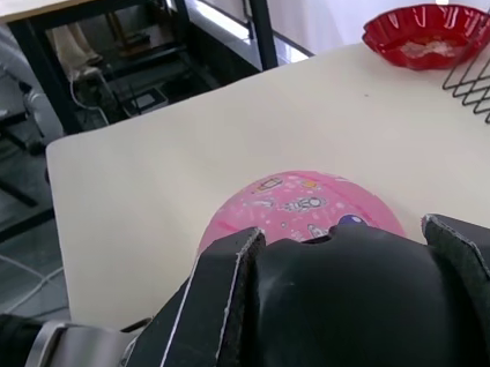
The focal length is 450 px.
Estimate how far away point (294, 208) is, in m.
0.324
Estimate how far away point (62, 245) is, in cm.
56.7
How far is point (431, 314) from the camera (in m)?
0.071
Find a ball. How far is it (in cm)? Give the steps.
Position in the image: (294, 199)
Edges: (214, 215), (381, 200)
Apparent size = sqrt((381 - 214)**2 + (215 - 200)**2) = 168 px
Physical size ~ 13.1 cm
Depth = focal length * physical size / apparent size = 450 * 13.1 / 168 = 35.1 cm
